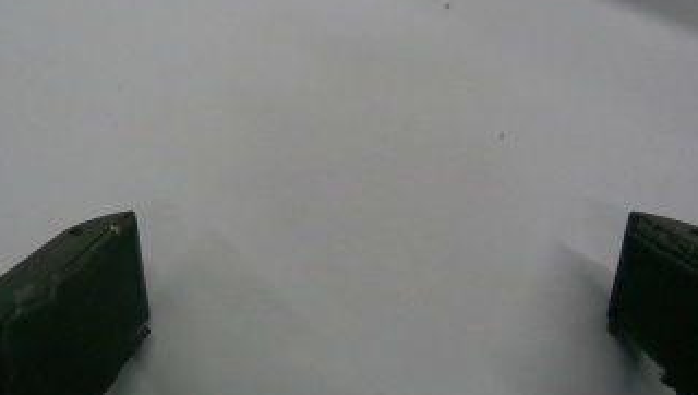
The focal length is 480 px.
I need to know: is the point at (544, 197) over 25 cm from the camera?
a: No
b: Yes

a: No

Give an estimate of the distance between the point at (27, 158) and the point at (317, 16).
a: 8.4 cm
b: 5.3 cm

a: 8.4 cm

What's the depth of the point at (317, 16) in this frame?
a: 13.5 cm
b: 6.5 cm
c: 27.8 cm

a: 13.5 cm

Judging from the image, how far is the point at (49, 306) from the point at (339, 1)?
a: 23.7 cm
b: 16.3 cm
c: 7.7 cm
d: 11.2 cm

d: 11.2 cm

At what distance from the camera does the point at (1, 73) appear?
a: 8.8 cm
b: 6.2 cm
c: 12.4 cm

c: 12.4 cm

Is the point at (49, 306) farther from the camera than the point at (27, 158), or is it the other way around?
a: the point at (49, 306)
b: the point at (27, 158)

b: the point at (27, 158)

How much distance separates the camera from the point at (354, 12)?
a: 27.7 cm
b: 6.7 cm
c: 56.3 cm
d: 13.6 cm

d: 13.6 cm

